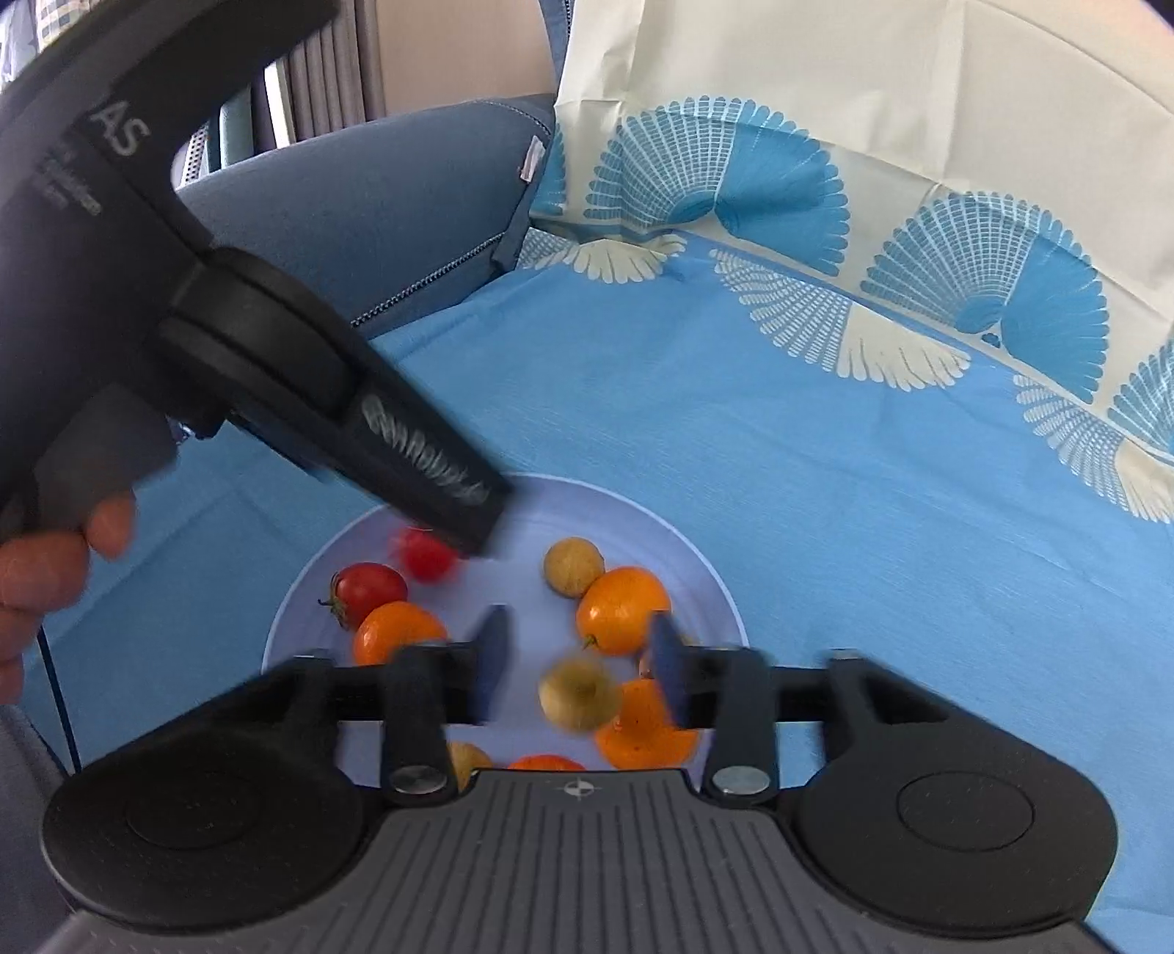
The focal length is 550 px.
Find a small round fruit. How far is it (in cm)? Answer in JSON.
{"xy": [572, 564], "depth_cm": 23.6}
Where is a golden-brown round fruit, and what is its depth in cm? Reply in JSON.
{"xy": [577, 693], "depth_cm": 12.7}
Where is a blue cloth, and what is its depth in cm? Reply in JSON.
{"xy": [919, 531], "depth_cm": 27.5}
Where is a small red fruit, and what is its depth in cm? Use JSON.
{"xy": [430, 561], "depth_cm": 23.5}
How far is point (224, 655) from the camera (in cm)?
20.6
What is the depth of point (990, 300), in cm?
38.3
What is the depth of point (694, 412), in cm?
34.4
